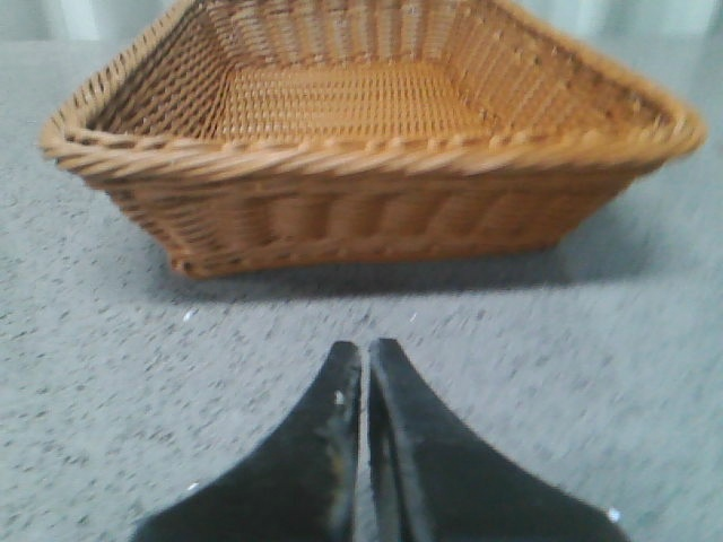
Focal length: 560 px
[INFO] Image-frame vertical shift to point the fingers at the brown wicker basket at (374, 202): Up.
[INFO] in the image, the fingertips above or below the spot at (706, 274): Below.
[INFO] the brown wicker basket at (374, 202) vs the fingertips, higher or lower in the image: Higher.
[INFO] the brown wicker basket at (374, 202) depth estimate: 8.0 inches.
